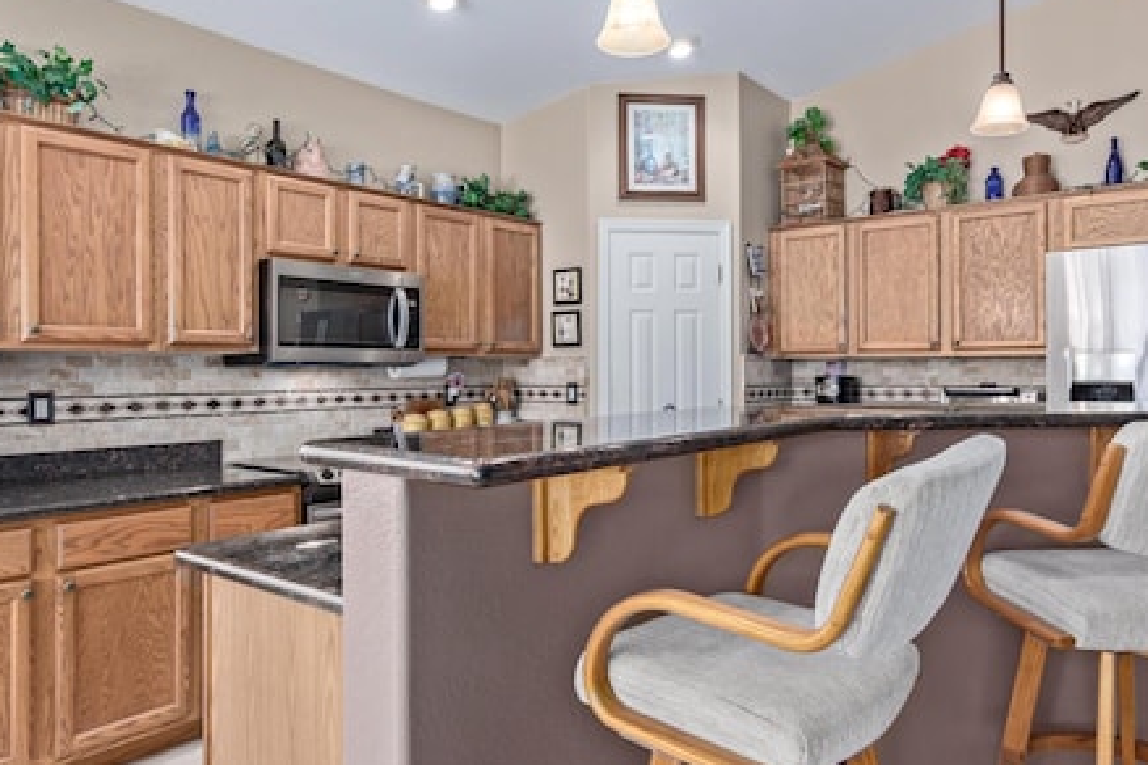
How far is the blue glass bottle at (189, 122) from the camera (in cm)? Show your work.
Endpoints: (191, 89), (191, 145)
Physical size ≈ 23.9 cm
Size in pixels = 145 - 89 = 56 px
Focal length ≈ 810 px
Distance from the camera = focal length * physical size / size in pixels = 810 * 23.9 / 56 = 345.7 cm
